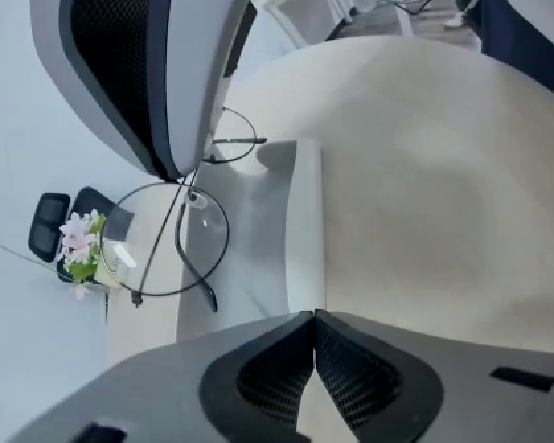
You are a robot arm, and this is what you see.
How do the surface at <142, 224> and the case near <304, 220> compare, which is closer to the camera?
the case near <304, 220>

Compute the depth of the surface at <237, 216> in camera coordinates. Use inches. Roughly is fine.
8 inches

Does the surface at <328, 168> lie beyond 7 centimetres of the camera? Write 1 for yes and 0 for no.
1

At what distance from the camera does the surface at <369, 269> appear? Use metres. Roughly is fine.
0.11 metres

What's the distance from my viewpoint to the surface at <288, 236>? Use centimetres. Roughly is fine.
13 centimetres

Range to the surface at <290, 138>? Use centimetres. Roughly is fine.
20 centimetres

